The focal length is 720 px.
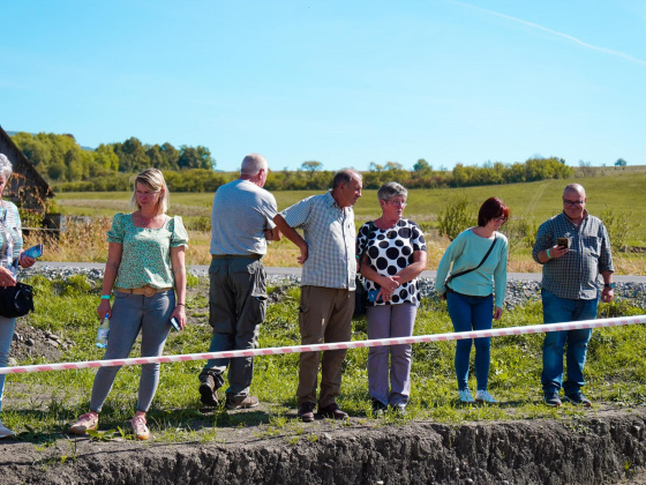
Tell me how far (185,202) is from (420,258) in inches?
2563

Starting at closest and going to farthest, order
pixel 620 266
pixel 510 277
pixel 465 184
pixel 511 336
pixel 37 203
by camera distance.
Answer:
1. pixel 511 336
2. pixel 510 277
3. pixel 620 266
4. pixel 37 203
5. pixel 465 184

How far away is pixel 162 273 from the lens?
5.26 m

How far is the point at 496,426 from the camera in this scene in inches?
237

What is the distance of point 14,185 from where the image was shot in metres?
31.8

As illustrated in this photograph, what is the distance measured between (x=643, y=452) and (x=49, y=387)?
18.4ft

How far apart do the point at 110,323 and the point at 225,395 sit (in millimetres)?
1595

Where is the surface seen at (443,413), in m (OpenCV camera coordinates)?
(1.02, 1.45, 6.14)

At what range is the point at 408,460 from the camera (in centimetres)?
559

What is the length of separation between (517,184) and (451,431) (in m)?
69.1

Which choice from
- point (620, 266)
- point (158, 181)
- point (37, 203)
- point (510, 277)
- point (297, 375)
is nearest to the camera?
point (158, 181)

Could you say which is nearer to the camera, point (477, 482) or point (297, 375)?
point (477, 482)

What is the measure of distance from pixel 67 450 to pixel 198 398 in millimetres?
1792

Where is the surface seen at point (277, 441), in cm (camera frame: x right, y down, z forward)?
(-34, 146, 531)

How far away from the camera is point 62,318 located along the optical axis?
10.7 meters

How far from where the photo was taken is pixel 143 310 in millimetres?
5286

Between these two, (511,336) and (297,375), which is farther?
(511,336)

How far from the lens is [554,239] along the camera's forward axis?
6.95 meters

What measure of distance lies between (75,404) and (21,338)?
3502mm

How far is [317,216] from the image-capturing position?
5911mm

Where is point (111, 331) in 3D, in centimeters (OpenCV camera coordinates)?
(-155, 65, 525)

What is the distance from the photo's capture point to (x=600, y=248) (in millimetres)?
7026

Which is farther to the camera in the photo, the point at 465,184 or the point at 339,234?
the point at 465,184
